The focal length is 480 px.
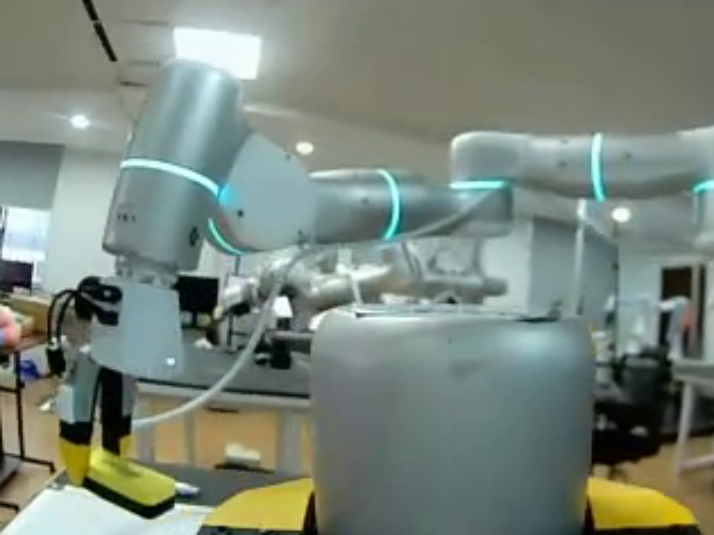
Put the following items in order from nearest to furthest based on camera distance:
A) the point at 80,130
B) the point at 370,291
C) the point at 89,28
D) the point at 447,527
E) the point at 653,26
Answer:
the point at 447,527 < the point at 370,291 < the point at 653,26 < the point at 89,28 < the point at 80,130

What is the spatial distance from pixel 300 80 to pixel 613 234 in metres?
3.82

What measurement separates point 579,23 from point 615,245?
136.60 inches

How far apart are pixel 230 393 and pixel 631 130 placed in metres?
3.48

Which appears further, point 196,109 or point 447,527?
point 196,109

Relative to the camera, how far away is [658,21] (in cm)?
193.2

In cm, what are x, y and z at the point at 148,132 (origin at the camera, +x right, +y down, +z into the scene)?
(-18.9, -11.6, 38.6)

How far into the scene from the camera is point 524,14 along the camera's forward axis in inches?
87.90

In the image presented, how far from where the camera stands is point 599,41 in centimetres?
228.6

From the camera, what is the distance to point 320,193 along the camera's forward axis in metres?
0.57

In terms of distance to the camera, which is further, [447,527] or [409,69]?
[409,69]

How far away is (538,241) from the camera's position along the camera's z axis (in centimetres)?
545.0

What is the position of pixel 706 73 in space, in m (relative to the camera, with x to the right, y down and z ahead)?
(2.088, -1.253, 2.217)

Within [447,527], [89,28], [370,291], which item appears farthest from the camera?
[89,28]

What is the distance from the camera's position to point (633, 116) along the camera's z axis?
3.06 m

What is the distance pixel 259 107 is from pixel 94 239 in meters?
2.43

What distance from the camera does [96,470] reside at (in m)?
0.37

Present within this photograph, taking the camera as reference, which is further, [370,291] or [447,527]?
[370,291]

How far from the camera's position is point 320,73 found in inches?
129.65

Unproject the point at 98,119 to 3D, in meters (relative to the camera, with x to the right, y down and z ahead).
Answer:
(-2.733, -1.490, 4.283)

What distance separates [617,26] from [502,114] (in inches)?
57.24

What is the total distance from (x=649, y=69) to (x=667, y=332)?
3831 millimetres

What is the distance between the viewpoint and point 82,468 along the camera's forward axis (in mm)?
361
